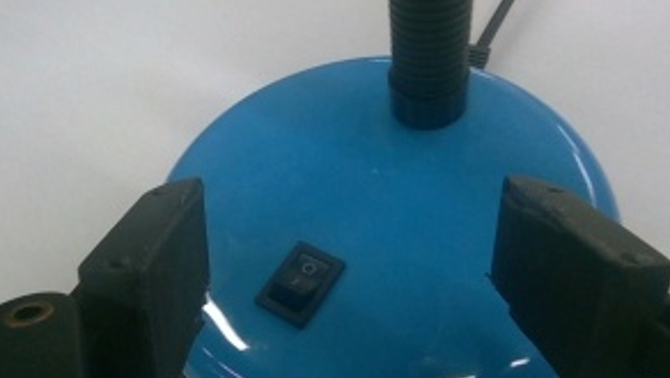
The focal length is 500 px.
Say the depth of the spot at (x=400, y=216). Round it. Answer in a sentence.
Answer: The image puts the spot at (x=400, y=216) at a depth of 14 cm.
Does this frame include the black rocker switch? Answer yes or no.
Answer: yes
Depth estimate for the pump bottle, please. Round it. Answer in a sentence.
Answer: There isn't a pump bottle in this view.
